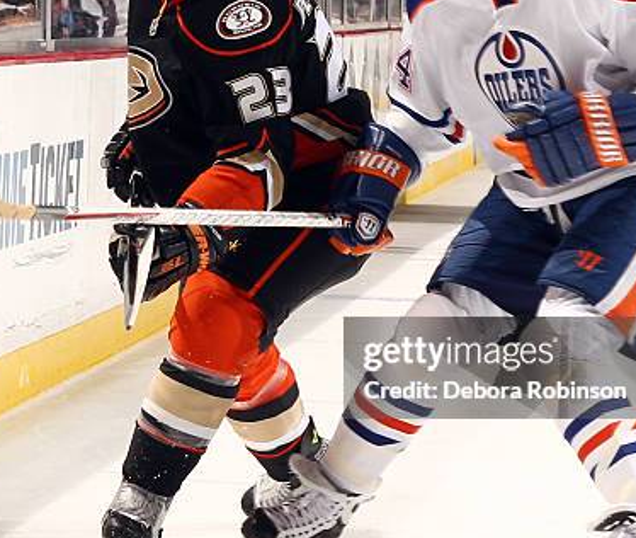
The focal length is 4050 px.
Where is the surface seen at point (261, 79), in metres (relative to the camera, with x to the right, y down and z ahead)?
(-0.09, -0.30, 6.39)

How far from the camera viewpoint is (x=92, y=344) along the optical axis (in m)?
10.8

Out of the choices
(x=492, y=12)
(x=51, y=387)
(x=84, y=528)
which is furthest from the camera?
(x=51, y=387)

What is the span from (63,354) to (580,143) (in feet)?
14.8

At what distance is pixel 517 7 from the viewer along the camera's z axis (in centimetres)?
611

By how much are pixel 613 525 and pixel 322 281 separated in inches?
32.1

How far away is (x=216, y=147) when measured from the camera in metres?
6.60

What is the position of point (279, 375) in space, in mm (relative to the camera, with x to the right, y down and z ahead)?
(-66, 183, 6990)

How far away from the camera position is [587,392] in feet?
20.2

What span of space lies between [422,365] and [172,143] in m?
0.67

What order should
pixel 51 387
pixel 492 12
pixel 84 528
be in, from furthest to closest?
pixel 51 387
pixel 84 528
pixel 492 12

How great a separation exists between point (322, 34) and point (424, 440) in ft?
8.00

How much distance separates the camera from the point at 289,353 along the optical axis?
11150mm

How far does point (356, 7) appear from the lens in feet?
63.0

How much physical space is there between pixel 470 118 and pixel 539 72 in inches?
10.6

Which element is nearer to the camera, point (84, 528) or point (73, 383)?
point (84, 528)

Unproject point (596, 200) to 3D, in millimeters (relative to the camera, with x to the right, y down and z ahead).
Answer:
(426, -106, 6216)

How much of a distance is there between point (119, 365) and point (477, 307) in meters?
4.58

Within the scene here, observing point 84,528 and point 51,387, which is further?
point 51,387

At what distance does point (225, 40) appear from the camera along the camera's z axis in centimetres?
638

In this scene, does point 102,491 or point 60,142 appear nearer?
point 102,491

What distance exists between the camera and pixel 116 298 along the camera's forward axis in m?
11.3

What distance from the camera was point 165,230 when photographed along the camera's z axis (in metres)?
6.46
